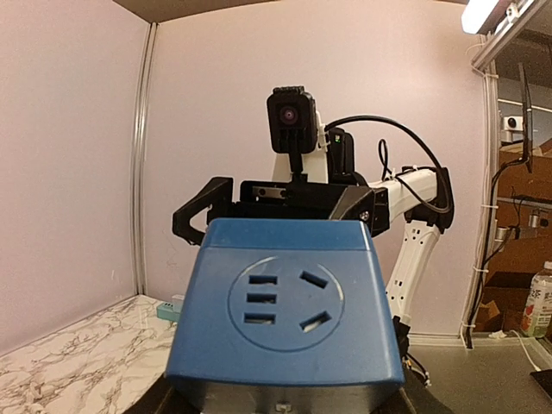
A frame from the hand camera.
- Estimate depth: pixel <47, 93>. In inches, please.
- 20.4 in
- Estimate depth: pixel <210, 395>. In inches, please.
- 2.6 in
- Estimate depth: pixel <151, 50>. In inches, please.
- 32.5 in
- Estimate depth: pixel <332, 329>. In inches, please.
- 2.7 in
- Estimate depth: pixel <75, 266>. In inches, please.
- 25.8 in
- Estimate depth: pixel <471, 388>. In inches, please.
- 17.0 in
